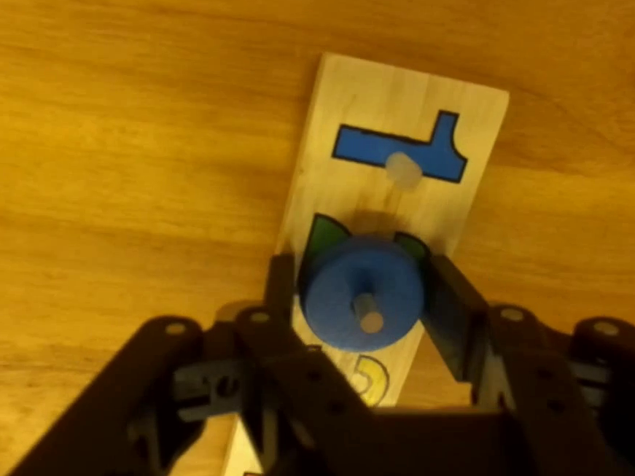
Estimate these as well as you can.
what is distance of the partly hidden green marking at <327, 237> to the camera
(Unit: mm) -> 165 millimetres
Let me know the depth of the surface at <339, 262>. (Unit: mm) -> 156 millimetres
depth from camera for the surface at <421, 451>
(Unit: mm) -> 84 millimetres
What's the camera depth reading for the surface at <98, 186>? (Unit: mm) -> 157 millimetres
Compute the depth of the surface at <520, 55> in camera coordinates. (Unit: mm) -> 158 millimetres
